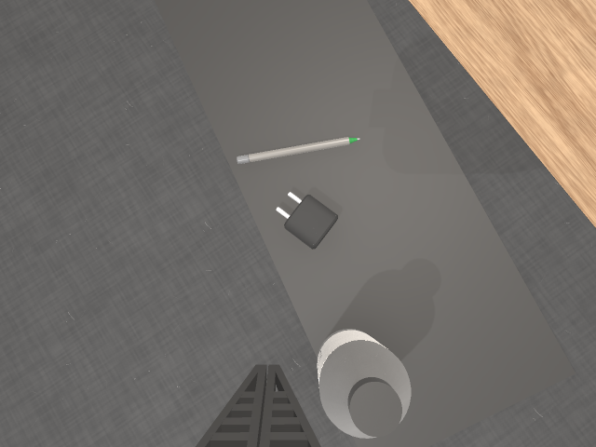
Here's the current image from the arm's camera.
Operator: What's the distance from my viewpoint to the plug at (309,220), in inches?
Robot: 15.3 in
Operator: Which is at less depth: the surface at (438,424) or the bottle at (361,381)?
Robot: the bottle at (361,381)
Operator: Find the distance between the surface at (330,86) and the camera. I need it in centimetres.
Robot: 43.6 cm
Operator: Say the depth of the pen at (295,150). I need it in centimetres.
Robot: 41.7 cm
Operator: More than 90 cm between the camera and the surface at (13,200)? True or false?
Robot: false
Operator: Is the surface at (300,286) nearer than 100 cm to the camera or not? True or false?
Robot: true
